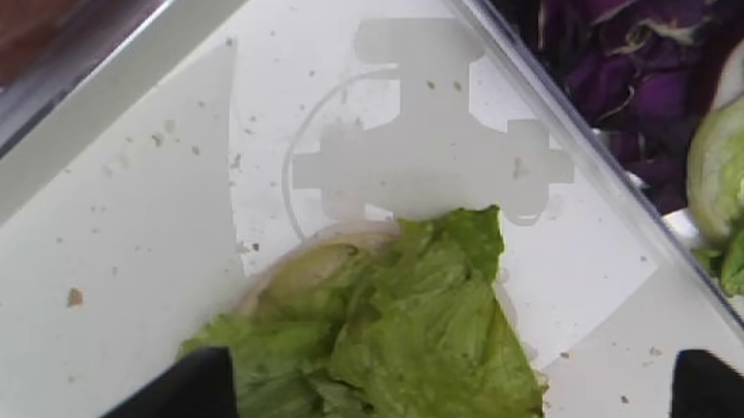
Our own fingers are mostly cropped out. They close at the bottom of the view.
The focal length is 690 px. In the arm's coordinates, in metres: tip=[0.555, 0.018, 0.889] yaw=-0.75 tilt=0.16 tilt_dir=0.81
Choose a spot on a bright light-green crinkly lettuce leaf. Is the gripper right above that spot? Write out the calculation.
Bright light-green crinkly lettuce leaf: at (364, 346)
Going straight down, the gripper lands at: (451, 269)
Gap right in the image ≈ -0.024 m
Gap up in the image ≈ -0.021 m
Image right, in the arm's axes = (cos(yaw), sin(yaw)) = (cos(-0.75), sin(-0.75)) = (0.732, -0.682)
Image up, in the arm's axes = (-sin(yaw), cos(yaw)) = (0.682, 0.732)
Move = gap right · image right + gap up · image up = -0.024 · (0.732, -0.682) + (-0.021) · (0.682, 0.732) = (-0.032, 0.001) m
Goal = tip + move = (0.555, 0.018) + (-0.032, 0.001) = (0.523, 0.019) m
Length of the move = √((-0.032)² + 0.001²) = 0.032 m
Lined up (within 0.02 m)? 0.032 ≥ 0.02, so no
